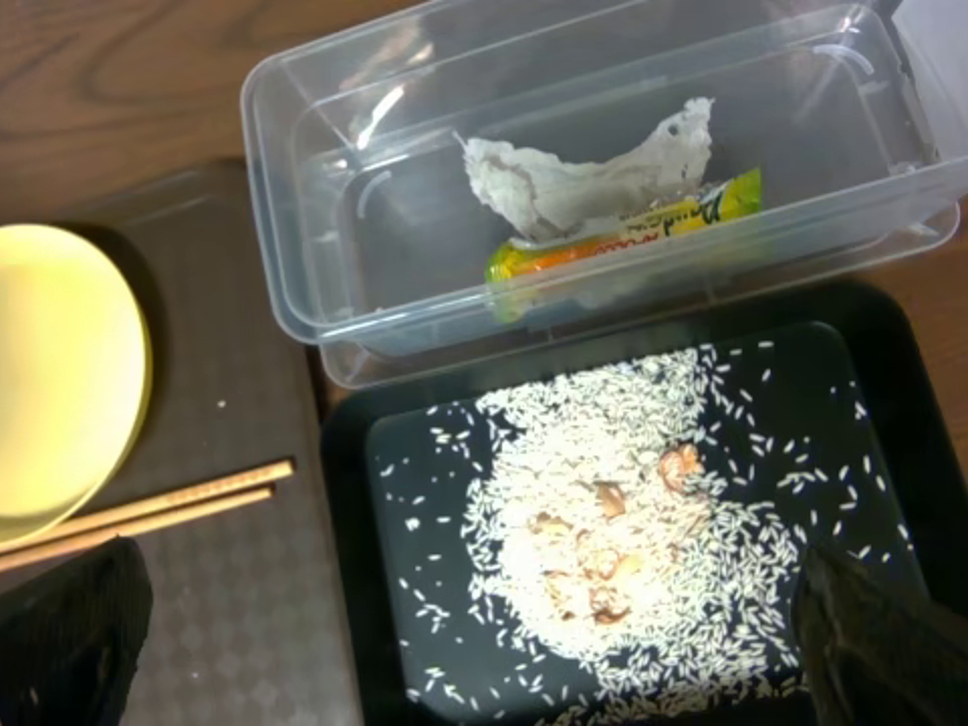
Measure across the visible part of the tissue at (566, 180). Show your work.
Actual size ≈ 11.8 cm
Endpoints: (476, 196), (711, 156)
Size in the image = √((711 − 476)² + (196 − 156)²) = 238 px
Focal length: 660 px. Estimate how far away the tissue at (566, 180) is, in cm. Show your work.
Depth = focal length × actual size ÷ size in the image = 660 × 11.8 ÷ 238 = 32.7 cm
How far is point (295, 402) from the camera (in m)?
0.359
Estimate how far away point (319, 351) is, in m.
0.361
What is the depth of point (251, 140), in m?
0.278
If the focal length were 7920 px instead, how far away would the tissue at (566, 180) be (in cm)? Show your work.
Depth = focal length × actual size ÷ size in the image = 7920 × 11.8 ÷ 238 = 392.7 cm
